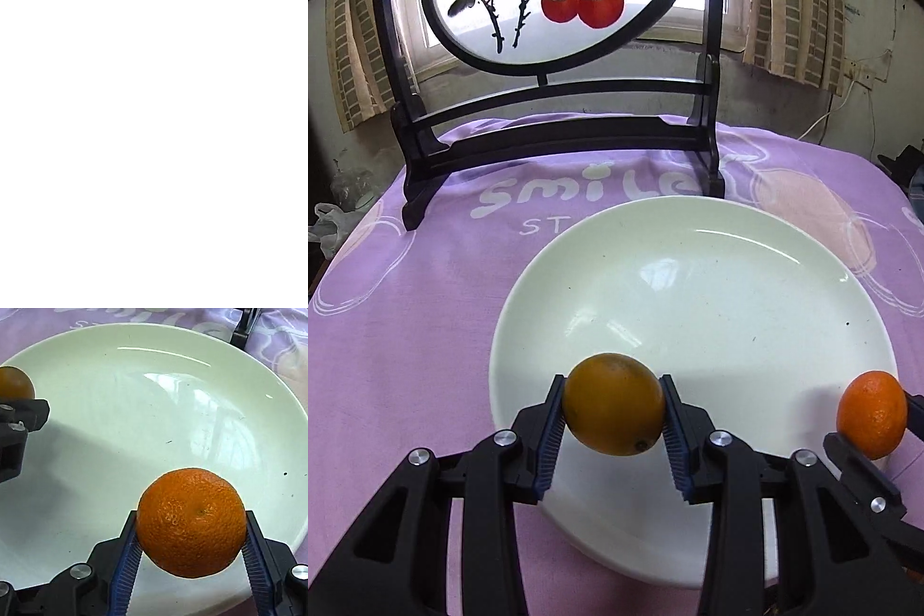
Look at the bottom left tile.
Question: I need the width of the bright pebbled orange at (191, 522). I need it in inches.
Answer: 1.7in

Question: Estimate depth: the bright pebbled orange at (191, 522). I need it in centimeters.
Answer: 10.0cm

